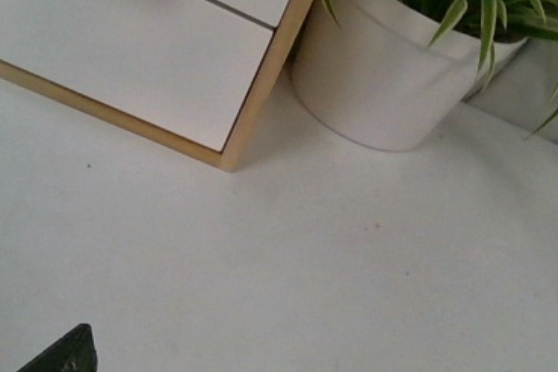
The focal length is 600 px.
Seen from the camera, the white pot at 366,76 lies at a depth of 47.1cm.
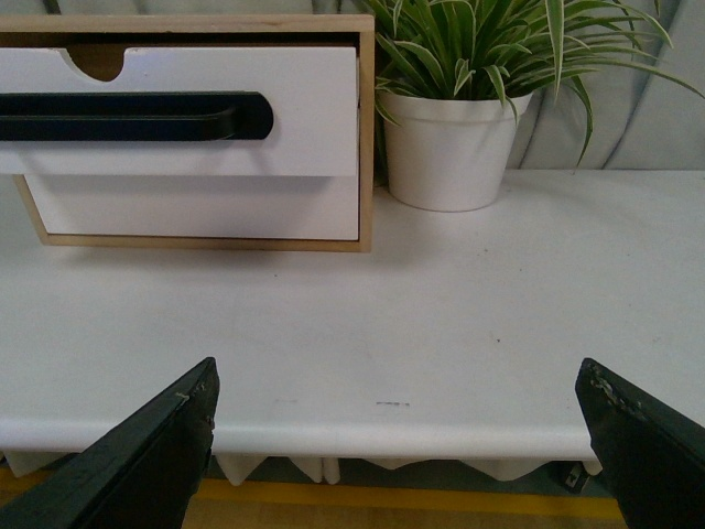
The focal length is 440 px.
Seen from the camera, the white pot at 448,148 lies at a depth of 47.7cm.
